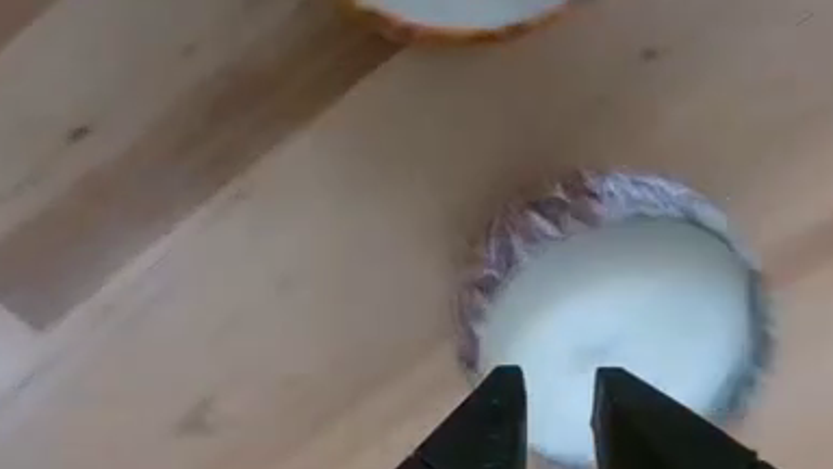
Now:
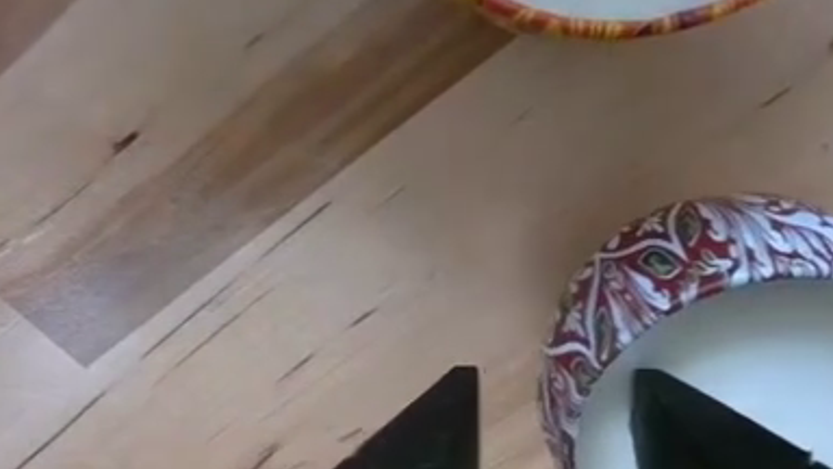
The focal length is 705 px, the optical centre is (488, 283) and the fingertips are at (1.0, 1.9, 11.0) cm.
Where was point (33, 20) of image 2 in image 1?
[2, 31]
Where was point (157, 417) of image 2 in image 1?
[105, 378]
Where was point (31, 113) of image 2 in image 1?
out of view
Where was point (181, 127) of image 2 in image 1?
[127, 121]
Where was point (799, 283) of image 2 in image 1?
[649, 222]
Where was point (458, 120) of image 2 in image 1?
[363, 112]
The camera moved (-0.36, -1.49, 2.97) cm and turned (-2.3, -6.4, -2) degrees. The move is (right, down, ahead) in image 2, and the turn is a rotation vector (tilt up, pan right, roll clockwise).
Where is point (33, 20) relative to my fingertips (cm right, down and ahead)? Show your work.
Same point in image 1: (2, 31)
Lens distortion: small
Corrected for the turn = (2, 31) rotated by (2.3, 6.4, 2) degrees = (113, 2)
Disparity in x = 113 − 33 = 80 px
Pixels from centre = 113 − 488 = -375 px
Depth = (focal length × move right − pixels from centre × move ahead) / disparity = (705 × (-0.36) − (-375) × 2.97) / 80 = (-253.8 − (-1113.75)) / 80 = 859.95 / 80 = 10.7 cm
Right of the camera = (x − centre x) × depth / focal length = (33 − 488) × 10.7 / 705 = -6.9 cm
Down from the camera = (y − centre y) × depth / focal length = (20 − 283) × 10.7 / 705 = -4.0 cm
From the fingertips = (right, down, depth) − fingertips = (-6.9, -4.0, 10.7) − (1.0, 1.9, 11.0) = (-7.9, -5.9, -0.3) cm
Would the fingertips close on that exact spot? no
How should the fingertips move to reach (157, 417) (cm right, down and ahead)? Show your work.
Same point in image 1: (105, 378)
Lens distortion: small
Corrected for the turn = (105, 378) rotated by (2.3, 6.4, 2) degrees = (200, 334)
Disparity in y = 334 − 417 = -83 px
Pixels from centre = 334 − 283 = 51 px
Depth = (focal length × move down − pixels from centre × move ahead) / disparity = (705 × (-1.49) − 51 × 2.97) / (-83) = (-1050.45 − 151.47) / (-83) = -1201.92 / (-83) = 14.5 cm
Right of the camera = (x − centre x) × depth / focal length = (157 − 488) × 14.5 / 705 = -6.8 cm
Down from the camera = (y − centre y) × depth / focal length = (417 − 283) × 14.5 / 705 = 2.8 cm
From the fingertips = (right, down, depth) − fingertips = (-6.8, 2.8, 14.5) − (1.0, 1.9, 11.0) = (-7.8, 0.9, 3.5) cm
Would the fingertips close on that exact spot? no
